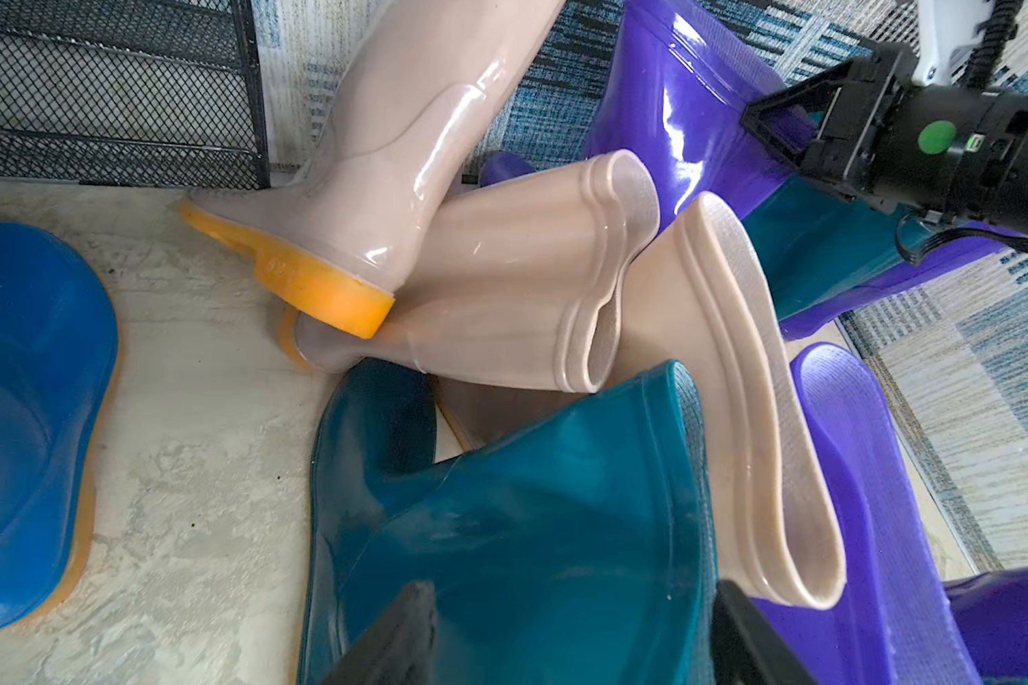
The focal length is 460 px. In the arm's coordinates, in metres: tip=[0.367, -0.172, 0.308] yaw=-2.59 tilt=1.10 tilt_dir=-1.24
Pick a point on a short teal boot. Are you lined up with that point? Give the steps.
Short teal boot: at (545, 514)
Going straight down, the gripper lands at: (414, 649)
Gap right in the picture ≈ 0.029 m
Gap up in the picture ≈ 0.045 m
Picture right, in the arm's axes = (cos(yaw), sin(yaw)) = (cos(-2.59), sin(-2.59)) = (-0.852, -0.524)
Picture up, in the arm's axes = (-sin(yaw), cos(yaw)) = (0.524, -0.852)
Move = gap right × picture right + gap up × picture up = 0.029 × (-0.852, -0.524) + 0.045 × (0.524, -0.852) = (-0.001, -0.054) m
New position = tip + move = (0.367, -0.172) + (-0.001, -0.054) = (0.366, -0.226) m
Length of the move = √((-0.001)² + (-0.054)²) = 0.054 m
Lined up (within 0.02 m)? 0.054 ≥ 0.02, so no
